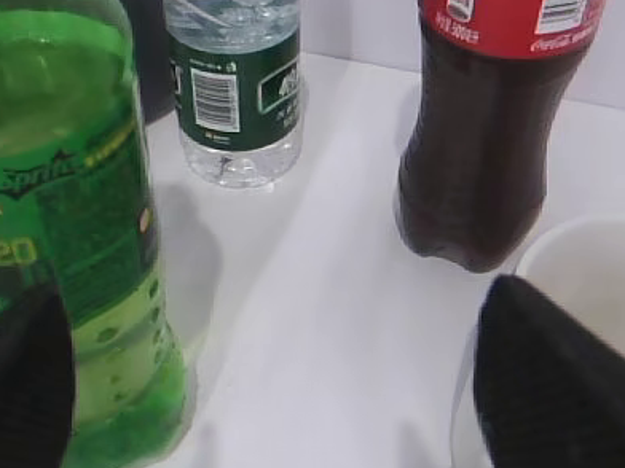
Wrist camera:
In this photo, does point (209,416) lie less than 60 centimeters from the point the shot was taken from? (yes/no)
yes

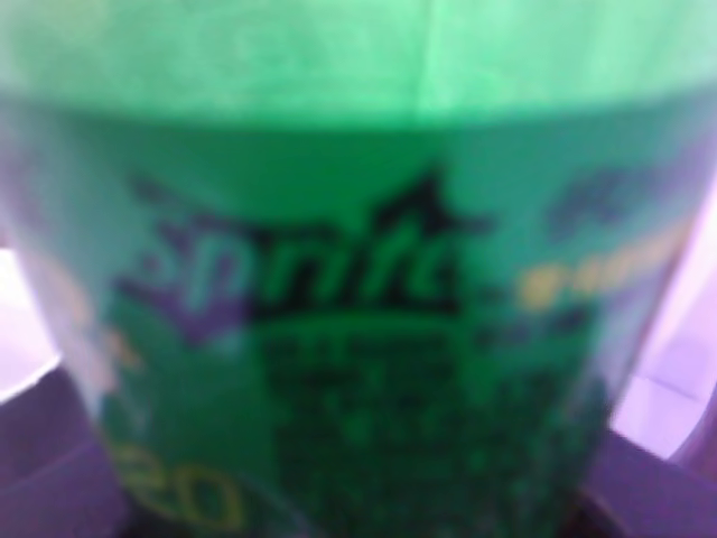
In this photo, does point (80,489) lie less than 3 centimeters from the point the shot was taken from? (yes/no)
no

